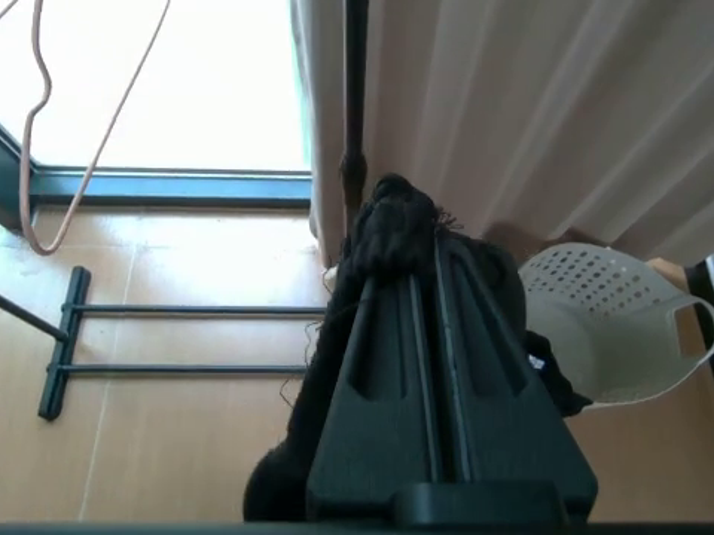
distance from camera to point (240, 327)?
1.347 metres

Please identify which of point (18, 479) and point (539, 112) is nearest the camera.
point (539, 112)

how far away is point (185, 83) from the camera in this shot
1.190 metres

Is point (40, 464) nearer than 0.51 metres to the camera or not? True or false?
false

